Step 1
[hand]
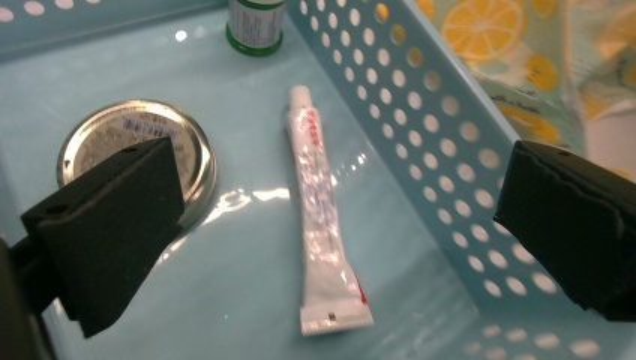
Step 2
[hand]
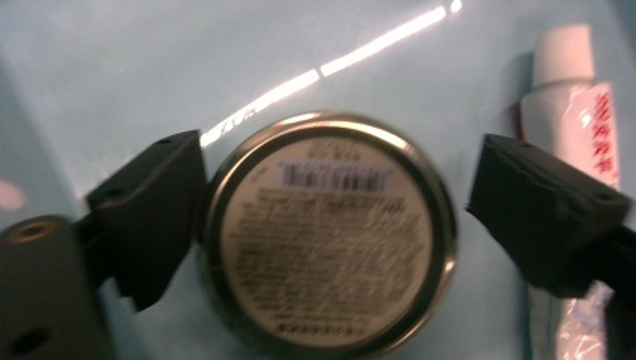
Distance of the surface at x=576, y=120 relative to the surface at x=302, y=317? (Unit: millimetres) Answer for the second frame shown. 94 millimetres
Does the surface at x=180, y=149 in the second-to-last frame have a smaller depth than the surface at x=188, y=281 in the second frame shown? no
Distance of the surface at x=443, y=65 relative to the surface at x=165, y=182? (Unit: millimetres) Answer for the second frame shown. 93 millimetres
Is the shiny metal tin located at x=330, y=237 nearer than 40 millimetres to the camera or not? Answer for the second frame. no
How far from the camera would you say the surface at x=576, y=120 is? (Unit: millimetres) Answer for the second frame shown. 92 millimetres
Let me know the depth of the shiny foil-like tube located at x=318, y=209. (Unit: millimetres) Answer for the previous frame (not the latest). 169 millimetres
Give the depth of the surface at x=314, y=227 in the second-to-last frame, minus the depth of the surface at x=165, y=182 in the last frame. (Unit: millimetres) 96 millimetres
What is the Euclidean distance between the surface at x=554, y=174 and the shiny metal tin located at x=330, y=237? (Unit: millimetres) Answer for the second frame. 52 millimetres
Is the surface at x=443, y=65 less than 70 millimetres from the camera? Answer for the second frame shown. no
